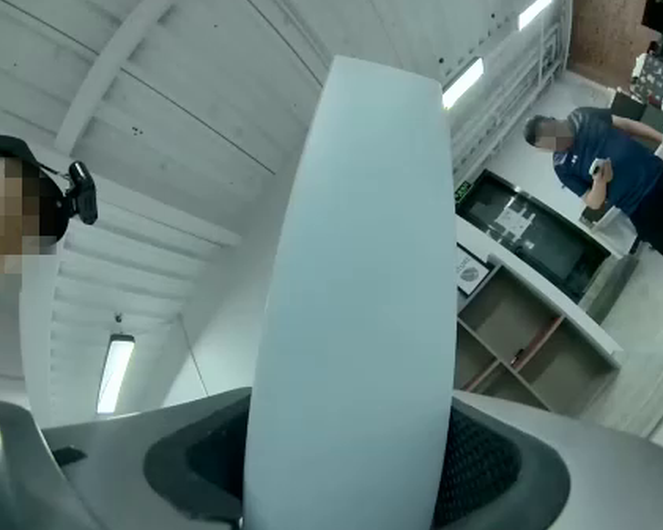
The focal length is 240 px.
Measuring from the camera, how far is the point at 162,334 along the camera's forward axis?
2.067m

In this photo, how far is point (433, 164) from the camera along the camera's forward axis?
0.306ft

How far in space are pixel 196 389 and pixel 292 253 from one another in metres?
2.205

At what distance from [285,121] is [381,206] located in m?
1.860

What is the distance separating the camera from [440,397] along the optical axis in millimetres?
66

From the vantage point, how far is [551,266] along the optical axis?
263.2 centimetres

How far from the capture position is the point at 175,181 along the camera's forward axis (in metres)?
1.422

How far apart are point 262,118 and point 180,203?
2.598ft

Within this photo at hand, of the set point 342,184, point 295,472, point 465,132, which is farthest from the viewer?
point 465,132

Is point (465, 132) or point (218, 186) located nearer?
point (218, 186)

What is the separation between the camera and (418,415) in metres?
0.064

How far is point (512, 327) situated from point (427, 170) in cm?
95.9

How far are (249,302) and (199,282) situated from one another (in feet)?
2.570

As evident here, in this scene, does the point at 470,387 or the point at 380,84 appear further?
the point at 470,387

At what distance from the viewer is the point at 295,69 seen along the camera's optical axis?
138.2 centimetres

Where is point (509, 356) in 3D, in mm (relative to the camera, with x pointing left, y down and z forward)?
(-667, 343, 718)

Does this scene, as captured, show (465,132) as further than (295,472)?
Yes

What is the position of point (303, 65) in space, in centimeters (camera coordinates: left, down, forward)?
(22.0, -138.0, 138.2)

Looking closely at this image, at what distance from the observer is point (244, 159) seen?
1617 mm

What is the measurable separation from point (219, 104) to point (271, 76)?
0.386m

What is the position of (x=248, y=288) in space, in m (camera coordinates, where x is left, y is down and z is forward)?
(0.578, 0.160, 1.607)

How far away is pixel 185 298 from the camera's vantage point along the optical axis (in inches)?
79.37

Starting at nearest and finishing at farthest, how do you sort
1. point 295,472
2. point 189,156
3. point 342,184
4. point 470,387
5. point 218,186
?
point 295,472 → point 342,184 → point 470,387 → point 189,156 → point 218,186
